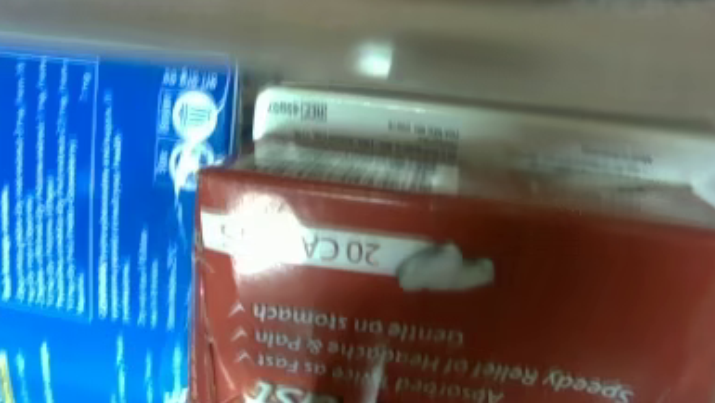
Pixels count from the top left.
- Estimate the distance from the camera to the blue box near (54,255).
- 0.124 meters.
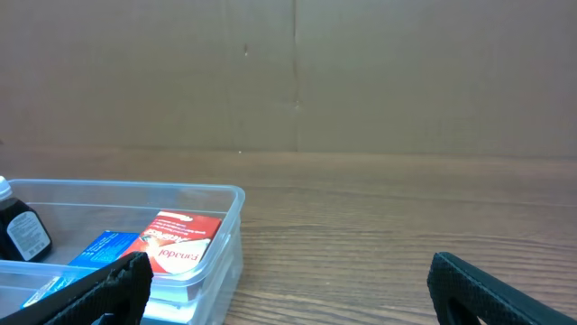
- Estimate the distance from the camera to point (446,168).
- 0.540 meters.
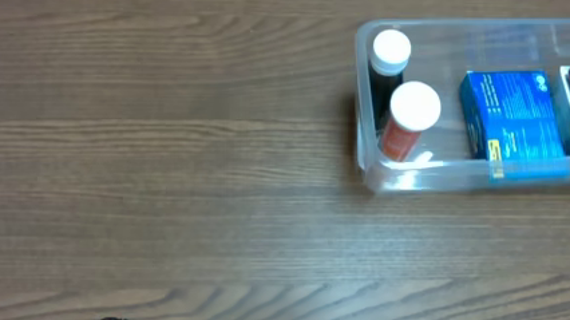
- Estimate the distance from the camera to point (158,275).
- 0.386 meters.
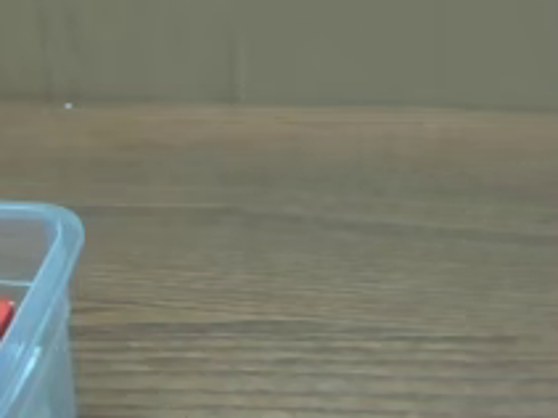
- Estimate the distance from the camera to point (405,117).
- 0.616 meters.
